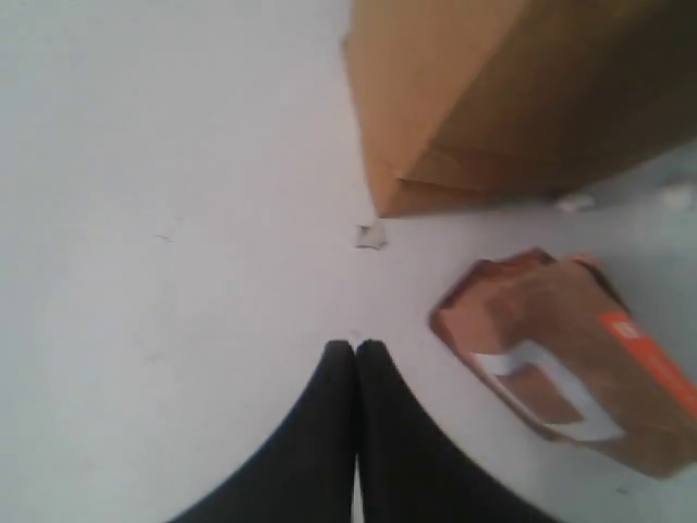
Query: What's the fingertip-to-target distance if the target is the pouch seen at [572, 353]? A rough figure will do.
Result: ~6 inches
